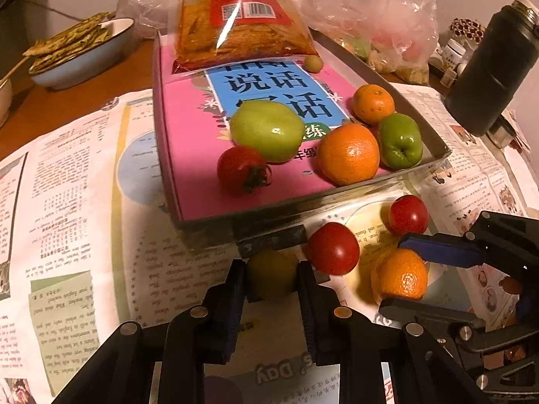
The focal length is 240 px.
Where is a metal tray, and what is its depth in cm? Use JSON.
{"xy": [381, 184], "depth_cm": 14.1}
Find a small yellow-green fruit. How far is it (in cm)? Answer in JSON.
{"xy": [271, 269], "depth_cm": 11.0}
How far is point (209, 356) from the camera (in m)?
0.067
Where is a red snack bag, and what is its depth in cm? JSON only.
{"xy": [236, 20], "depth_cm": 19.3}
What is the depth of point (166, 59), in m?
0.216
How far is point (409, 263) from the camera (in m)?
0.111
